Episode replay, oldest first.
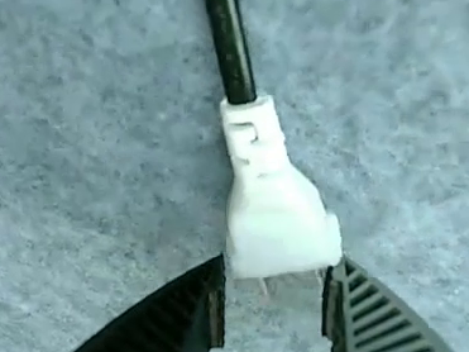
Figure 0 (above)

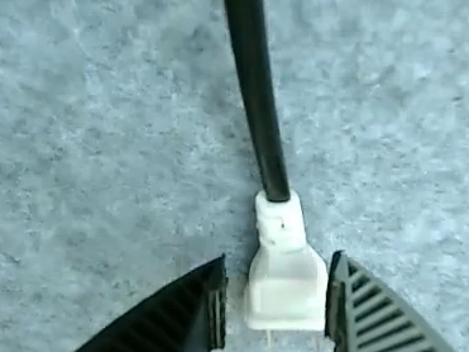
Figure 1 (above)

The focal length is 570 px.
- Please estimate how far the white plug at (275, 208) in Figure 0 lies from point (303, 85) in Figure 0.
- Just about 0.026 m.
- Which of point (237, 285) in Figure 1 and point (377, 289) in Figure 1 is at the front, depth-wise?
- Point (377, 289) in Figure 1.
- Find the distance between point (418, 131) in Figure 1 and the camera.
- Around 0.112 m.
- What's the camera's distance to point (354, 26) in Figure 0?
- The depth is 0.091 m.
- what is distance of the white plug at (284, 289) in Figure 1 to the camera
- 0.137 m or so.
